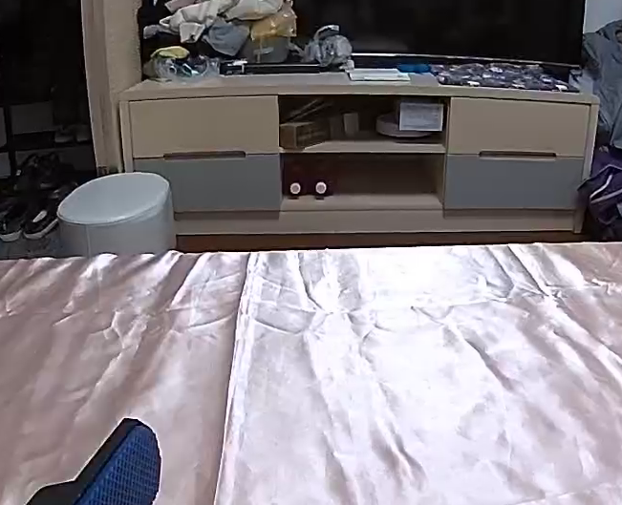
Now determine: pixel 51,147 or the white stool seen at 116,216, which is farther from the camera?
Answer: Between pixel 51,147 and the white stool seen at 116,216, the more distant from the lens is pixel 51,147.
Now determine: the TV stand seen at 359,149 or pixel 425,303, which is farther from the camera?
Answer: Between the TV stand seen at 359,149 and pixel 425,303, the more distant from the lens is the TV stand seen at 359,149.
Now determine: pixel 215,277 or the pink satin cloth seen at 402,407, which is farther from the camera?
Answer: Between pixel 215,277 and the pink satin cloth seen at 402,407, the more distant from the lens is pixel 215,277.
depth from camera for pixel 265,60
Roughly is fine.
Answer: Measured from the camera, pixel 265,60 is 192 centimetres away.
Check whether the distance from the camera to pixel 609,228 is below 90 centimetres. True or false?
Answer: false
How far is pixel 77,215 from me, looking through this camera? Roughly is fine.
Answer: Relative to the camera, pixel 77,215 sits at a depth of 141 centimetres.
